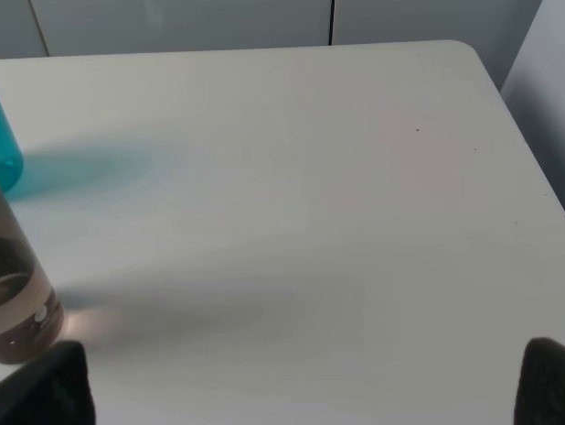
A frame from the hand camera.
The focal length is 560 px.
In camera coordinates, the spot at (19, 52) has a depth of 766 mm.
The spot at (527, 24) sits 770 mm from the camera.
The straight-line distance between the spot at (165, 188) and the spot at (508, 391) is 323 mm.
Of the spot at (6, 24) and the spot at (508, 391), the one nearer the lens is the spot at (508, 391).
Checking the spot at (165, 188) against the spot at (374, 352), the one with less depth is the spot at (374, 352).
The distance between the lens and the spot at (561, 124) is 663 mm.
